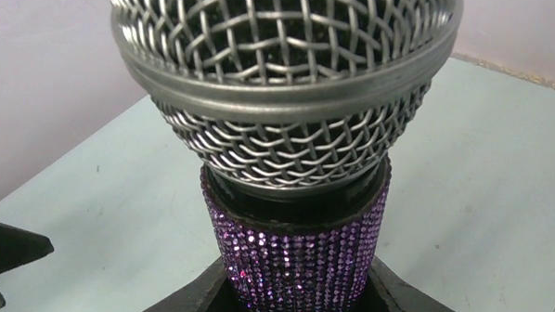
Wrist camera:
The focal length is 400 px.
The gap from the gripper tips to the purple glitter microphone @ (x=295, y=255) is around 0.072 m.
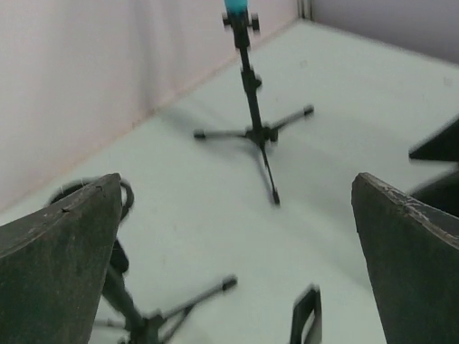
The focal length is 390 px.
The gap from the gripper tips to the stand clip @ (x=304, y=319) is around 0.119 m.
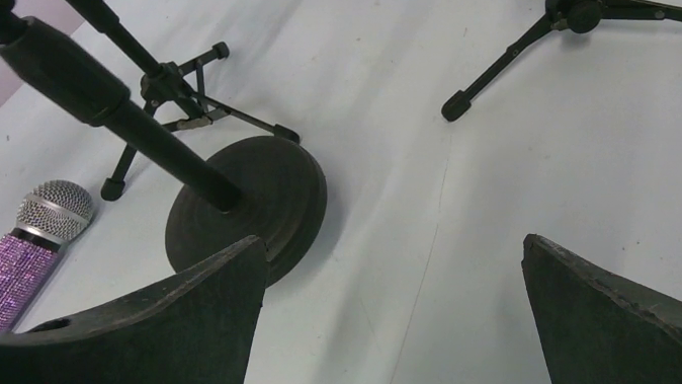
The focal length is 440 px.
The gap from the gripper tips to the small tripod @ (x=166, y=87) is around 0.306 m.
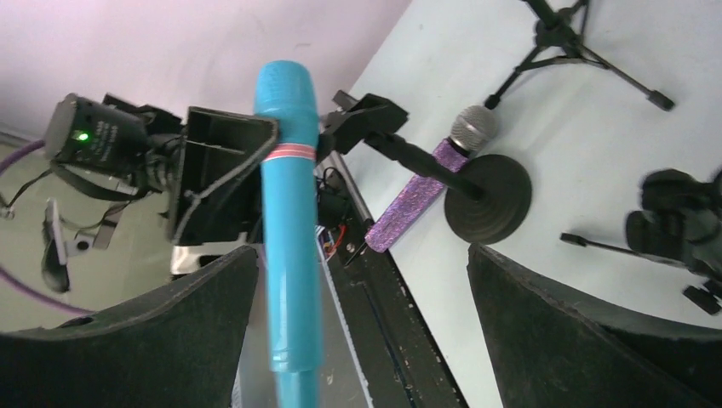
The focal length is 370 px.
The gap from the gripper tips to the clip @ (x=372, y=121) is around 0.160 m.
